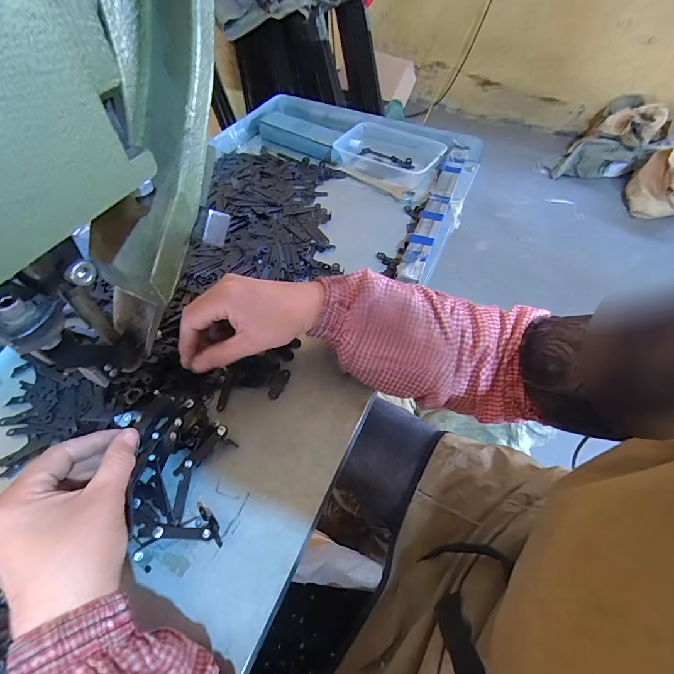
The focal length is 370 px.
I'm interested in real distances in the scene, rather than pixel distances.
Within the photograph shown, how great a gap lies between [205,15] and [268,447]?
11.61 inches

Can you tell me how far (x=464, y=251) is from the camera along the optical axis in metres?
1.688

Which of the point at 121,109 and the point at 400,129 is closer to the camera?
the point at 121,109

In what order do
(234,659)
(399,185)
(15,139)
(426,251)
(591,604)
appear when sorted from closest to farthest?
(15,139)
(591,604)
(234,659)
(426,251)
(399,185)

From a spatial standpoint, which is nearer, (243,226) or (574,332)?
(574,332)

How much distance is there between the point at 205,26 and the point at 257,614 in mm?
355

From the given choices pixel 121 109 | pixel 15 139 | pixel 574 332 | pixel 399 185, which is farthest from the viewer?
pixel 399 185

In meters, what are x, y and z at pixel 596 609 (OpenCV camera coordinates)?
(0.143, 0.151, 0.202)

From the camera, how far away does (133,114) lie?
0.608 ft

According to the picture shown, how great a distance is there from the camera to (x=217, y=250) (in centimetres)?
45.5

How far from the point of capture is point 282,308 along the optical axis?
320mm

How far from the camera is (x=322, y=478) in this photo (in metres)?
0.318

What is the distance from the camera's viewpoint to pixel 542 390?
319mm

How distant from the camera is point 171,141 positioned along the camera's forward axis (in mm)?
186

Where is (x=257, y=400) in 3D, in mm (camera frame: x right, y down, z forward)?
(-79, 63, 363)

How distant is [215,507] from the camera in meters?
0.304

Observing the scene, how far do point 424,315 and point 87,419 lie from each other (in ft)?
1.061

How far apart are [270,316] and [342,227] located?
246 millimetres

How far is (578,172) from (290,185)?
2.173m

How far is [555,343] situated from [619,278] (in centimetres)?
184.4

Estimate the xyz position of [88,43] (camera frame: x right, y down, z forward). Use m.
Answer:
(-0.091, -0.108, 0.134)

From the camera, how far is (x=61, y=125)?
13.4cm

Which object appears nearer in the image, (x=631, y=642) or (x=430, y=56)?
(x=631, y=642)
